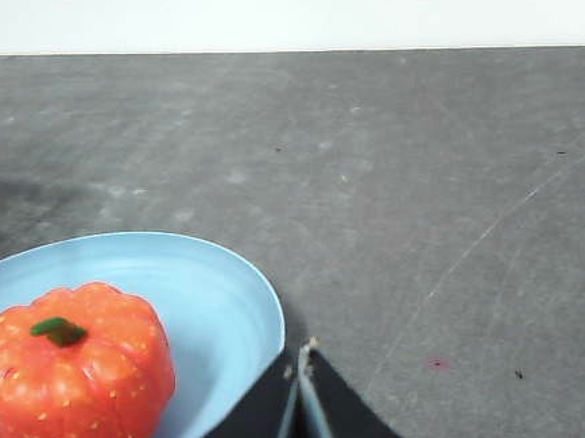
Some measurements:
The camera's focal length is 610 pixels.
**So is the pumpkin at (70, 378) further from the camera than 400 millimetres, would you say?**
no

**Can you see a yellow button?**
no

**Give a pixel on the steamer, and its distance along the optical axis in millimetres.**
not in view

